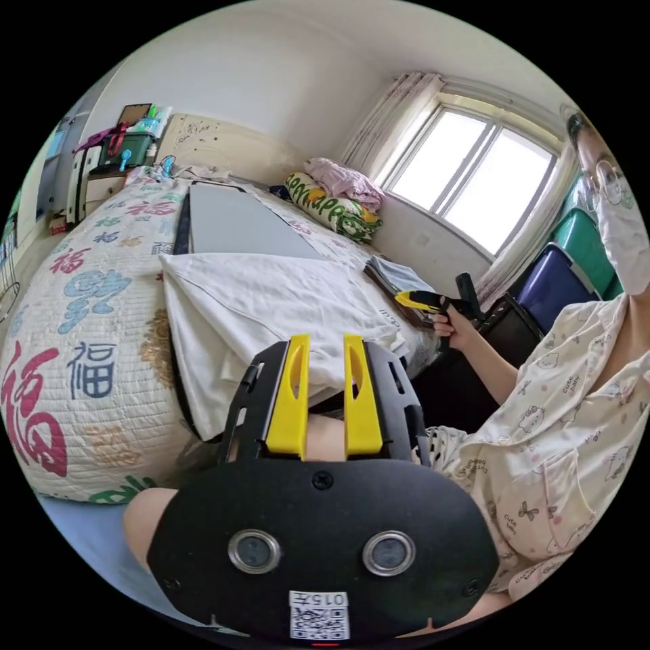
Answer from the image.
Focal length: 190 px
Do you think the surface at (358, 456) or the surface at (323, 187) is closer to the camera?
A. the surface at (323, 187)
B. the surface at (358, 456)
B

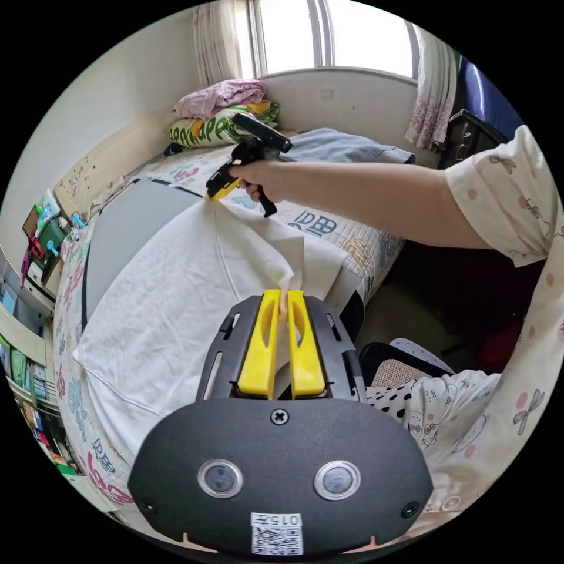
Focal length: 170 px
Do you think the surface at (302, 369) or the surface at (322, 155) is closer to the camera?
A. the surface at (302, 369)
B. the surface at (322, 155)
A

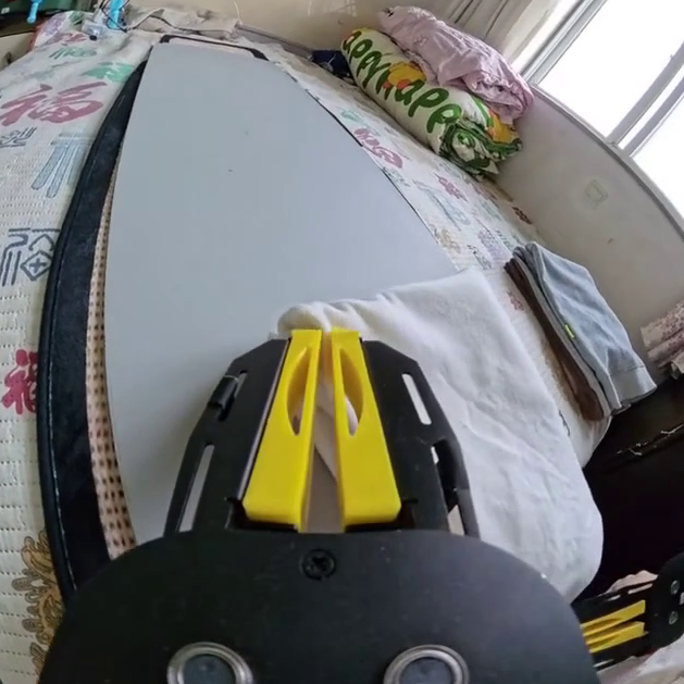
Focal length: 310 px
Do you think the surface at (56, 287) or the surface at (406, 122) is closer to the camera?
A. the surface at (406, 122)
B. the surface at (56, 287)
B

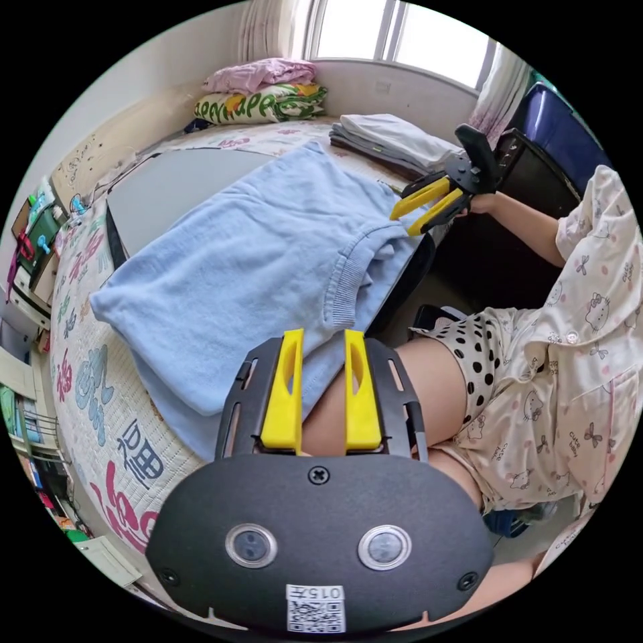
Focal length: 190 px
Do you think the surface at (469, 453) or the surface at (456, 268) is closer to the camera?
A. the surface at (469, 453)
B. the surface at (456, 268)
A

